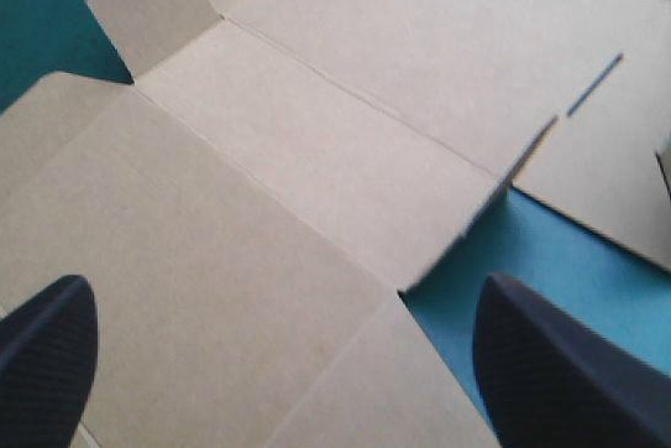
[request] Is the box at (313, 173) still farther away than 12 cm along the line the tool tip is pointing?
[reply] Yes
